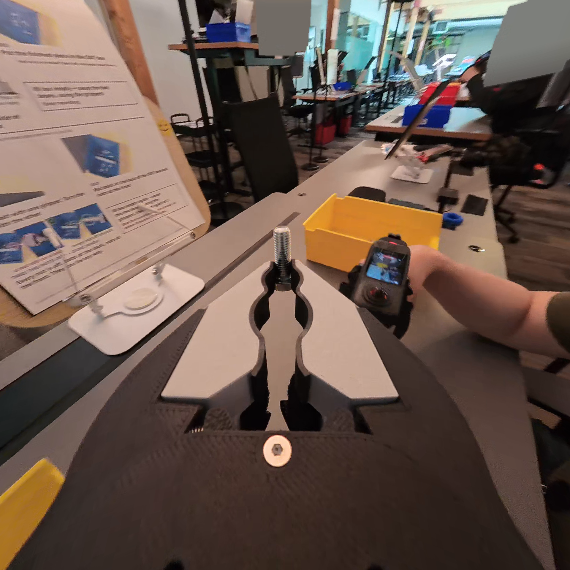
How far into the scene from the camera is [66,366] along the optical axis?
1.295 ft

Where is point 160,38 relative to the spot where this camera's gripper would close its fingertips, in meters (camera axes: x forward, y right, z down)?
(3.782, -2.044, -4.042)

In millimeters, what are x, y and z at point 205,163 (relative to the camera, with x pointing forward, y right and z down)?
(2261, -754, -1152)

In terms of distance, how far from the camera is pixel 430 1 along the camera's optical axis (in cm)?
462.0

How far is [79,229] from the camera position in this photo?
31.9 cm

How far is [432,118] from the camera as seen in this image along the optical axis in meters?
1.59

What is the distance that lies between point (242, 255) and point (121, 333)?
317mm

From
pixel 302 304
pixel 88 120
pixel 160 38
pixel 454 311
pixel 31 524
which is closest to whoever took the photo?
pixel 302 304

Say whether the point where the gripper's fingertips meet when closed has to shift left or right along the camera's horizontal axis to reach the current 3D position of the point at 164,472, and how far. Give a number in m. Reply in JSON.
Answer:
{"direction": "left", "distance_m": 0.023}

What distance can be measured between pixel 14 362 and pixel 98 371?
14.8 centimetres

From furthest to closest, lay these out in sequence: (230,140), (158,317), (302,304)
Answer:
(230,140) → (158,317) → (302,304)

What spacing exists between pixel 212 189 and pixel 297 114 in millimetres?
2745

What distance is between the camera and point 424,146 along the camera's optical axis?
151.4 cm

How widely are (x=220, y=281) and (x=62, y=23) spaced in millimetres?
431

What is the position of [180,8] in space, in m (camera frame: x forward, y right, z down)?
(1.400, -0.611, -1.617)

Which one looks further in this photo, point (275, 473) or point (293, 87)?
point (293, 87)

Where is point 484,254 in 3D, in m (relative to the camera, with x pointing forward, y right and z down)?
(0.635, 0.529, -0.081)

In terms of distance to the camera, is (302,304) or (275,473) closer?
(275,473)

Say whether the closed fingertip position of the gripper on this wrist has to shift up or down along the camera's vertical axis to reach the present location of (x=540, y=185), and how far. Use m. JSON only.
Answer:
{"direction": "up", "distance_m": 0.703}

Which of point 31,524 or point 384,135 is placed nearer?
point 31,524

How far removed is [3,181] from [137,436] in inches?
14.84

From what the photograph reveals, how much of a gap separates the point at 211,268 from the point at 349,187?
2.577 feet

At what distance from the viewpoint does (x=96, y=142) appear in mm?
329

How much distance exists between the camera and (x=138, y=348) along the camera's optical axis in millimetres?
422

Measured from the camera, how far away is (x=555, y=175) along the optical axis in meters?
1.64

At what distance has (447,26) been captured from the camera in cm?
468.3

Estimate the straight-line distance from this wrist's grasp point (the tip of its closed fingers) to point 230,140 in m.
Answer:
3.04
